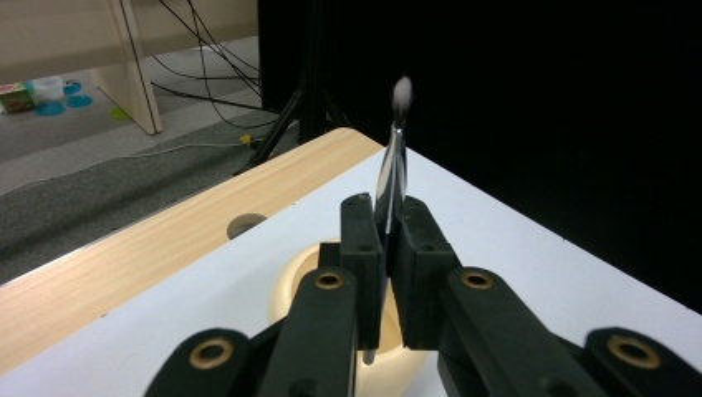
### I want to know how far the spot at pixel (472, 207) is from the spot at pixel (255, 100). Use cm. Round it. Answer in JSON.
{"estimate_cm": 169}

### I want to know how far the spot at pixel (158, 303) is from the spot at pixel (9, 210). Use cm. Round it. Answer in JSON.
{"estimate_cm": 134}

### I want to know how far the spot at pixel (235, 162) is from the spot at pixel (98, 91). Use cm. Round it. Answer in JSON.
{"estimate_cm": 91}

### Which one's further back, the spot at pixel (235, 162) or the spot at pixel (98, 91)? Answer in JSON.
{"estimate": "spot at pixel (98, 91)"}

